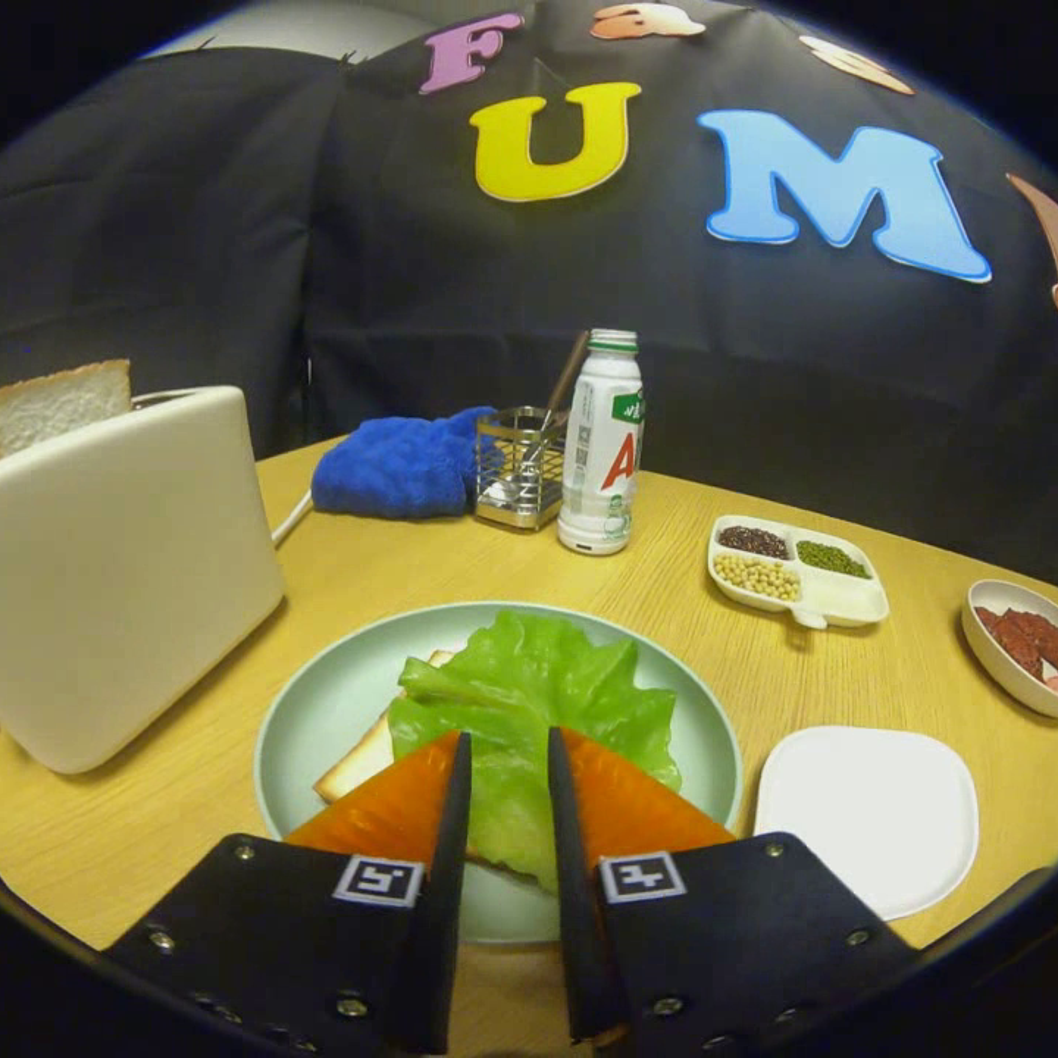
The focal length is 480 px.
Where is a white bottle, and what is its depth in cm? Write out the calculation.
Position in the image: (601, 441)
Edge pixels: (566, 439), (639, 446)
Apparent span = √((639 − 566)² + (446 − 439)²) = 73 px
Real span ≈ 5.8 cm
Distance from the camera = focal length × real span ÷ apparent span = 480 × 5.8 ÷ 73 = 38.1 cm
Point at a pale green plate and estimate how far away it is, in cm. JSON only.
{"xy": [309, 704], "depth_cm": 20.4}
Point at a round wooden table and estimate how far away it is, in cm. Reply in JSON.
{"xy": [180, 803], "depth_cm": 15.8}
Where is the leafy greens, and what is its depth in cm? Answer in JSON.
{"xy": [531, 684], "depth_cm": 20.1}
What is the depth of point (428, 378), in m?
0.78
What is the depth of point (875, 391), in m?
0.41
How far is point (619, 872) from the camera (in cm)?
6.3
